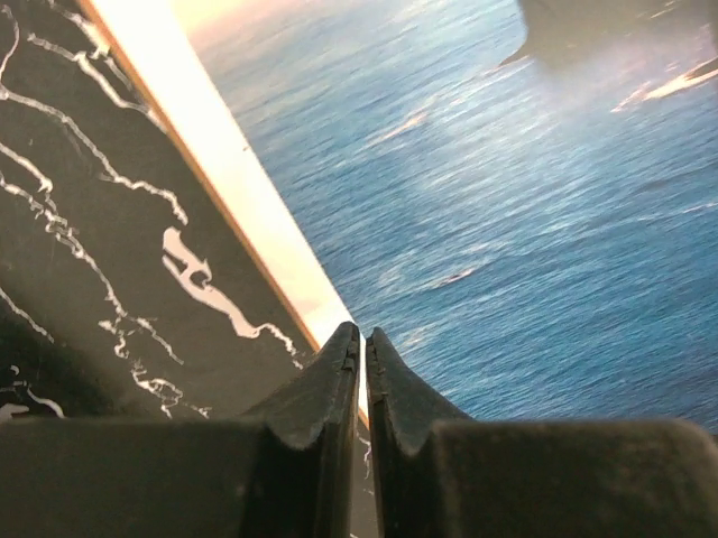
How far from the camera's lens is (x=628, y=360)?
7.72 inches

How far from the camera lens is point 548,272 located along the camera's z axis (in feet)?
0.578

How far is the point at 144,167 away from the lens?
0.156m

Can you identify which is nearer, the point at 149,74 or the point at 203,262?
the point at 149,74

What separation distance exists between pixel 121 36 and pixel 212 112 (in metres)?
0.031

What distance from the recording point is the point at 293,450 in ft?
0.132

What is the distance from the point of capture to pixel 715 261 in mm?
176

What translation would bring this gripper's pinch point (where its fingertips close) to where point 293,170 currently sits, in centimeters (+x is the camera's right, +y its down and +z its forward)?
(-2.1, -5.1, 0.7)

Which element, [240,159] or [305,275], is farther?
[305,275]

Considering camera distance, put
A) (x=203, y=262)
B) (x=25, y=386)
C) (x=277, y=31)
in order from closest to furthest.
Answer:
(x=277, y=31) < (x=203, y=262) < (x=25, y=386)

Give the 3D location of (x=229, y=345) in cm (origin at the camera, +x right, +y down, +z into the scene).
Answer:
(-5.0, 3.0, 19.0)

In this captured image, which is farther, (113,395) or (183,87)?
(113,395)

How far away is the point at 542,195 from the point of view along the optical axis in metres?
0.162

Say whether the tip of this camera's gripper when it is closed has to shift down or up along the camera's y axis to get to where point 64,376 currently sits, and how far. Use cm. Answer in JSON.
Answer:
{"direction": "down", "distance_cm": 2.4}

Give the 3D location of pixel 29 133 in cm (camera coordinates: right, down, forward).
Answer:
(-10.1, -4.2, 15.0)

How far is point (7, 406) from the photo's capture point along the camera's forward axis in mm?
200

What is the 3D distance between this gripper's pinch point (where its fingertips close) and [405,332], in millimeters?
41

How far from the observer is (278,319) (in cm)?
18.5

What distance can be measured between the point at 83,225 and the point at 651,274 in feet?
0.667

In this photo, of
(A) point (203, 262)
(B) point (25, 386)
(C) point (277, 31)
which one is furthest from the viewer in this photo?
(B) point (25, 386)

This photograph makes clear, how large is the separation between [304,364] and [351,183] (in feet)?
0.257

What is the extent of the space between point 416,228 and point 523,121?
1.88 inches

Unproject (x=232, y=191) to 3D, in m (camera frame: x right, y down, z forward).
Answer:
(-0.041, -0.026, 0.160)

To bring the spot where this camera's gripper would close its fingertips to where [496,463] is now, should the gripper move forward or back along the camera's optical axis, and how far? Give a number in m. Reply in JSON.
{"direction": "back", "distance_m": 0.118}

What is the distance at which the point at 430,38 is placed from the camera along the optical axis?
13.9 centimetres

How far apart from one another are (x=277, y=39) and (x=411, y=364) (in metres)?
0.126

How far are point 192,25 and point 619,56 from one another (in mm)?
124
